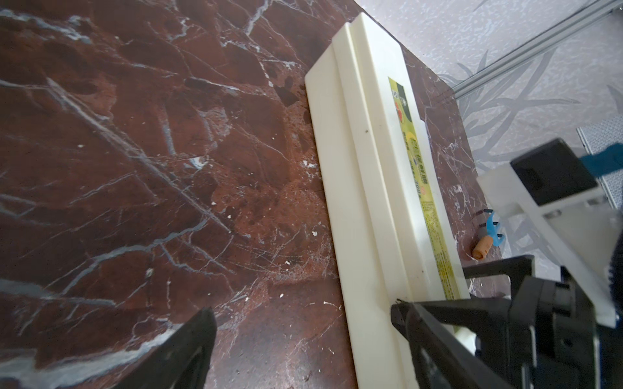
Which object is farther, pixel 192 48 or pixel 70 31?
pixel 192 48

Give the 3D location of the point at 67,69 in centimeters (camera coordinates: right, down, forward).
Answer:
(-15.5, -7.5, 14.0)

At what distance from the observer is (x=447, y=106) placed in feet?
2.04

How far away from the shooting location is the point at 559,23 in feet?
1.83

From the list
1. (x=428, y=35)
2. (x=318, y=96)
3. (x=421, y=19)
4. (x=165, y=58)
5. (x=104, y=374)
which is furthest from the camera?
(x=428, y=35)

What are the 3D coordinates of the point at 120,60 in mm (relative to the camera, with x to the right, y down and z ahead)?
(-138, -91, 159)

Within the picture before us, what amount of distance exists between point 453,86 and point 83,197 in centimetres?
94.4

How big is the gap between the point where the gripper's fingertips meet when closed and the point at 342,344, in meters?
0.15

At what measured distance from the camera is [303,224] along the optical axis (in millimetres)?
219

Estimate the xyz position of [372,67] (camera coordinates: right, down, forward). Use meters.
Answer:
(0.057, -0.109, 0.201)

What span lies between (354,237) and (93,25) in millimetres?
255

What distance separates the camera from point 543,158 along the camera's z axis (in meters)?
0.13

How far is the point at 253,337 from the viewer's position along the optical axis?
165 millimetres

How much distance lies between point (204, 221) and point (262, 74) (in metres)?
0.16

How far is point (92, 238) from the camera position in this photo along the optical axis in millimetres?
127

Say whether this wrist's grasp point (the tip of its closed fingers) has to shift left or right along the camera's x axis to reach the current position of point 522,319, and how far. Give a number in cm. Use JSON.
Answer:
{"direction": "right", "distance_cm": 11.2}

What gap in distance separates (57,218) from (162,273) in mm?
61

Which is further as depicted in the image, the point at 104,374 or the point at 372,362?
the point at 372,362

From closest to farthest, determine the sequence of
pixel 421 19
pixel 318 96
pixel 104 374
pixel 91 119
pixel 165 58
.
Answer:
pixel 104 374
pixel 91 119
pixel 165 58
pixel 318 96
pixel 421 19

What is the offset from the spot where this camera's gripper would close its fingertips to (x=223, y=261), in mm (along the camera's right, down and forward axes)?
(-66, -2, 71)

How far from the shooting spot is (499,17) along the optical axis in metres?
0.53

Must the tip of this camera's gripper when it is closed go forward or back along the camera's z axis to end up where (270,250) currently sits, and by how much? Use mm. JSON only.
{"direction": "forward", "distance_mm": 96}

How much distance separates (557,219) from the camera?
0.13 metres

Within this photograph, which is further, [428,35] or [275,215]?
[428,35]

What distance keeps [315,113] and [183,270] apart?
195mm

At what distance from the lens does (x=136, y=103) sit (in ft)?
0.52

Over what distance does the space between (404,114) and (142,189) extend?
22.6 cm
